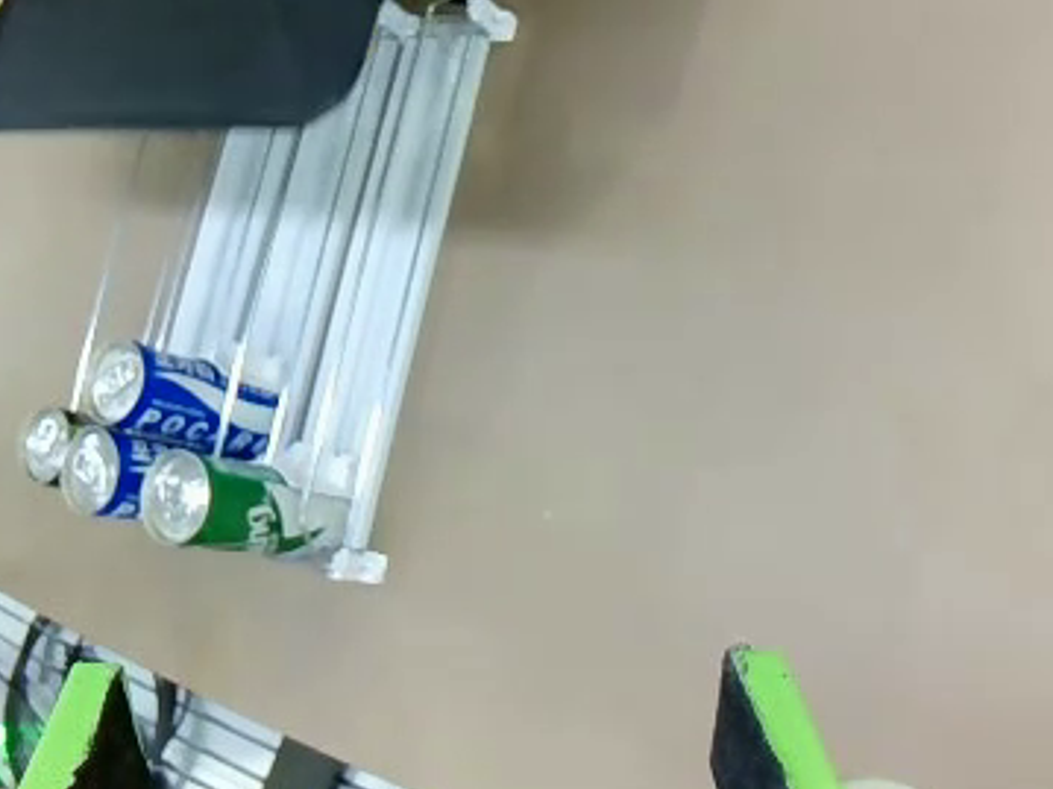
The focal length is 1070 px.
Question: How wide is the green can @ (218,505) from the gripper's point of view? Use a full sentence.
Answer: Side to side, the width of the green can @ (218,505) is about 4.7 centimetres.

Question: In this picture, how far from the camera is the rack @ (294,280)? Use a full sentence.
Answer: The distance between the camera and the rack @ (294,280) comes out to 72.7 centimetres.

Question: Depth of the Pepsi can @ (107,464) from the viewer? Use a full sentence.
Answer: In this image, the depth of the Pepsi can @ (107,464) is roughly 59.0 centimetres.

